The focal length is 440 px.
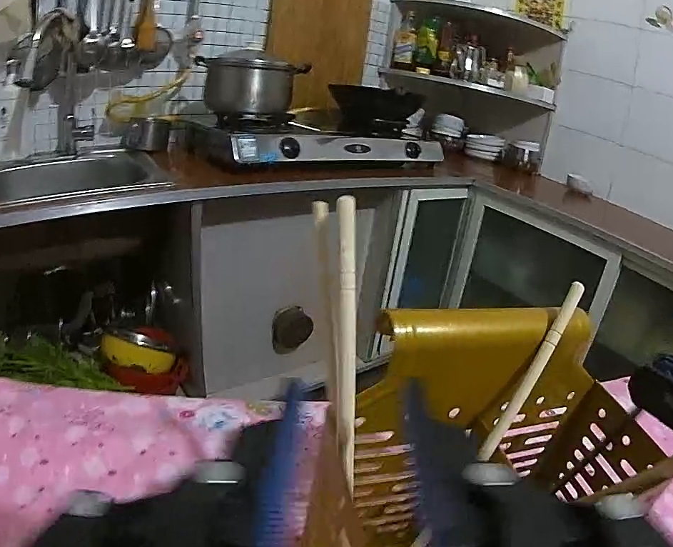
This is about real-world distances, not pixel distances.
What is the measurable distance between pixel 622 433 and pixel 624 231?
3.850 feet

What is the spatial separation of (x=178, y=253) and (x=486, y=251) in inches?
37.79

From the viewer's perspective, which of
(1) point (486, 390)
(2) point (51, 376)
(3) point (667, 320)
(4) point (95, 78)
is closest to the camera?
(1) point (486, 390)

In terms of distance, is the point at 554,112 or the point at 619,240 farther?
the point at 554,112

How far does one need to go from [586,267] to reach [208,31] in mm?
1349

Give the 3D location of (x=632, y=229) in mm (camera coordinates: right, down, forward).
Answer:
(909, -141, 1134)

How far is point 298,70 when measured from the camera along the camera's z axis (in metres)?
1.076

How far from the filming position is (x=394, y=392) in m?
0.167

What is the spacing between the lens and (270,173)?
0.993 metres

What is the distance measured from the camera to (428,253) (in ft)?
4.608

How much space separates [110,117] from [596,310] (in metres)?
1.490

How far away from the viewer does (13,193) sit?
735 mm

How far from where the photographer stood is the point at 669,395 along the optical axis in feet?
0.443

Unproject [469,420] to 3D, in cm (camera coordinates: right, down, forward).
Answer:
(6.1, 6.7, 18.8)

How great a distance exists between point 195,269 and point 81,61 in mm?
656

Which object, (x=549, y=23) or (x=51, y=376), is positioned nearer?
(x=51, y=376)

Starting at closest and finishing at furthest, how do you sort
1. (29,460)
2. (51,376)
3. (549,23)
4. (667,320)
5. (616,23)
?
(29,460) < (51,376) < (667,320) < (616,23) < (549,23)

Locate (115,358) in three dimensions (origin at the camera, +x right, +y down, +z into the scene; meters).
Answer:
(-0.541, 0.203, 0.970)

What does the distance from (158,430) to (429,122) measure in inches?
71.81

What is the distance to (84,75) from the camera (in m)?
1.016

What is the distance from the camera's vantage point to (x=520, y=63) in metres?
1.554

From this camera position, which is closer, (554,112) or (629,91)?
(629,91)

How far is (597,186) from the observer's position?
5.015 ft
